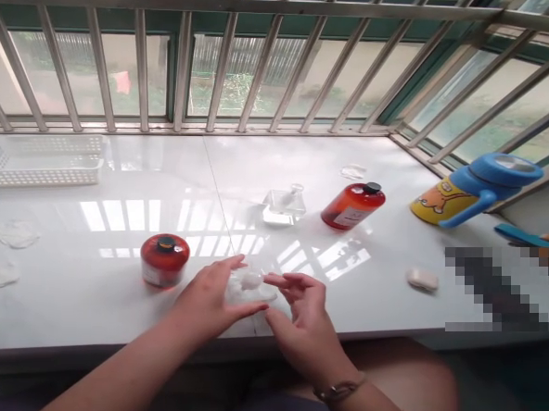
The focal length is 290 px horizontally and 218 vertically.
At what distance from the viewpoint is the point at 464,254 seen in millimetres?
689

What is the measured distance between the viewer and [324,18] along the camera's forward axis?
630mm

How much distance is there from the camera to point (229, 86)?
3870 millimetres

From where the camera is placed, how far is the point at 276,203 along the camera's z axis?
0.62m

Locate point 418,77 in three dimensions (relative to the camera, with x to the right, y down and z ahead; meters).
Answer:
(0.387, -0.483, 0.936)

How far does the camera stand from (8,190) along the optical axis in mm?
506

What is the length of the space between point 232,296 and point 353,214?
0.31 metres

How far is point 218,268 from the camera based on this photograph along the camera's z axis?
43.4cm

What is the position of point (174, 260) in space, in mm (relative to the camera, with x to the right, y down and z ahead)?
(-145, 109, 414)

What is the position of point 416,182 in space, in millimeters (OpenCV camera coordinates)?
(369, -94, 971)

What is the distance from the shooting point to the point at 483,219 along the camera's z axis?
85.8 cm

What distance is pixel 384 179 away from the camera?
3.306 ft

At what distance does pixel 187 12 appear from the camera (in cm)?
50.8
